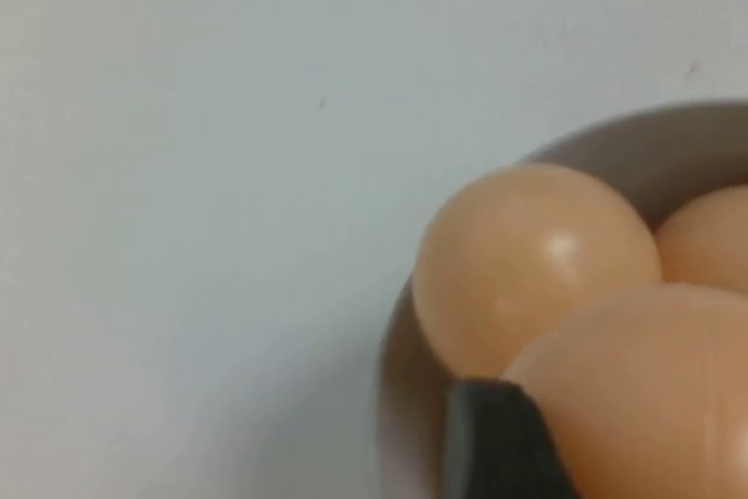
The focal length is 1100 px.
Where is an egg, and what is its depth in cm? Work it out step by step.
Position in the image: (537, 241)
Edge pixels: (418, 318), (622, 198)
Size in the image = √((622 - 418)² + (318 - 198)²) = 237 px
Physical size ≈ 4.1 cm
Distance = focal length × physical size / size in the image = 1100 × 4.1 / 237 = 19.0 cm
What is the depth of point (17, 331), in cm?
31.5
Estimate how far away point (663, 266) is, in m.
0.196
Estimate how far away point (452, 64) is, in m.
0.312
